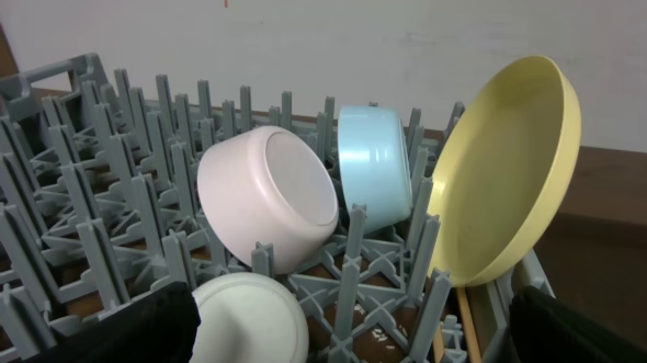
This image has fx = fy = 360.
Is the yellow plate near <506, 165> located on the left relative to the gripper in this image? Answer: no
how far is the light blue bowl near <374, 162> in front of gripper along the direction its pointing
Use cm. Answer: 18.4 cm
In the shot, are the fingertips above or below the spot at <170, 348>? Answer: above
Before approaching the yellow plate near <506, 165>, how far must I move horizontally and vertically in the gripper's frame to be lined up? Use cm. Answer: right by 12.1 cm, then down by 4.4 cm
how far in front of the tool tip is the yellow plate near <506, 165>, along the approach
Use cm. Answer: 18.6 cm
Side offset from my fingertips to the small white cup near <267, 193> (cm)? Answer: left by 5.6 cm
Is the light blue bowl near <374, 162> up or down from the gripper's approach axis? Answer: down
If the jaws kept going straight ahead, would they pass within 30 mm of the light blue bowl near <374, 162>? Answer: no
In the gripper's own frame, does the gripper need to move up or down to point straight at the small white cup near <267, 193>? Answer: down
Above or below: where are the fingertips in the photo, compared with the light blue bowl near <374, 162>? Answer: below
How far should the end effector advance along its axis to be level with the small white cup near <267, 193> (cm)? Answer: 13.4 cm
